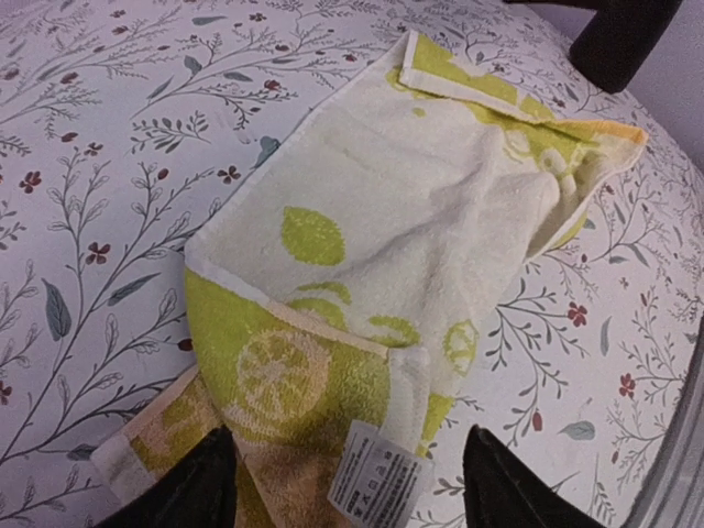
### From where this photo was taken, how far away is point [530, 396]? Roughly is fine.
About 17 centimeters from the camera.

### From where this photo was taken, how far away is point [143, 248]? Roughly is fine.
About 17 centimeters from the camera.

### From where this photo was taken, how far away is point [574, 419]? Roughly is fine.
About 17 centimeters from the camera.

